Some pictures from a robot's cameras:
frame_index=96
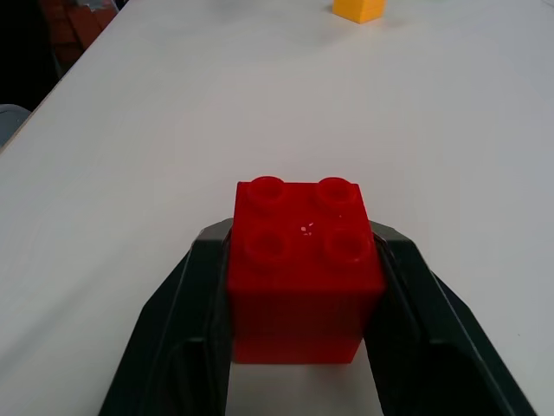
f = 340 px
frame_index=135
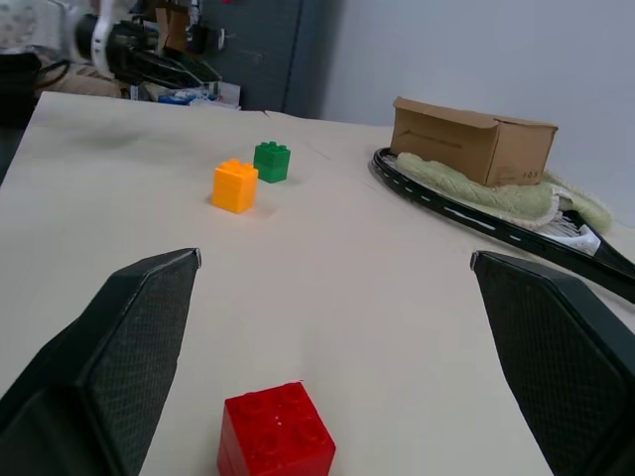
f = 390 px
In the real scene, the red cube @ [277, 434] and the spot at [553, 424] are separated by 8.5 cm, point to point.
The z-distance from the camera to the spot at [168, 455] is 14.9 cm.
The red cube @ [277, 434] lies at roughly 12.6 cm from the camera.
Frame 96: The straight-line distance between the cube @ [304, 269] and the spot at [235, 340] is 2.6 cm.
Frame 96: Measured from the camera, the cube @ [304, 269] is 6.8 cm away.
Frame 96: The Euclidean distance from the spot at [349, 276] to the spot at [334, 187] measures 2.3 cm.
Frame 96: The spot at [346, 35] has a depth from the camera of 25.3 cm.
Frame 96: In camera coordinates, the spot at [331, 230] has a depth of 7.3 cm.
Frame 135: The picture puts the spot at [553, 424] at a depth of 6.8 cm.
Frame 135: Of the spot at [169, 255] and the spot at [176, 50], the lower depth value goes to the spot at [169, 255].
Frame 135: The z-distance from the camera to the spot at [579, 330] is 6.3 cm.
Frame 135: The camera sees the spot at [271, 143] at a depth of 45.3 cm.
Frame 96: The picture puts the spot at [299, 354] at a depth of 8.5 cm.
